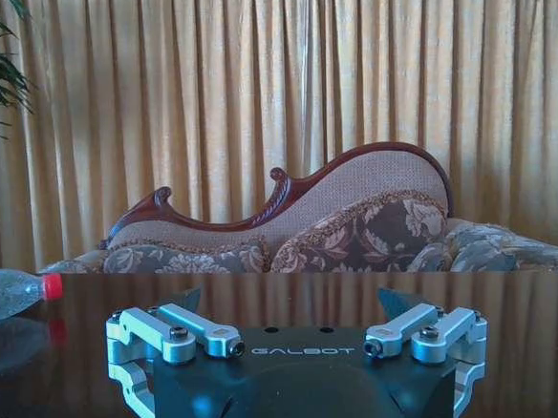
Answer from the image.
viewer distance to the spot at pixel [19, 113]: 89.9 inches
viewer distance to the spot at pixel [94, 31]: 87.9 inches
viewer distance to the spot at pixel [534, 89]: 86.5 inches
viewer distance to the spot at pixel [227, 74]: 87.9 inches
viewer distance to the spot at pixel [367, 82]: 88.3 inches
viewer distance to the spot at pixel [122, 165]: 92.2 inches
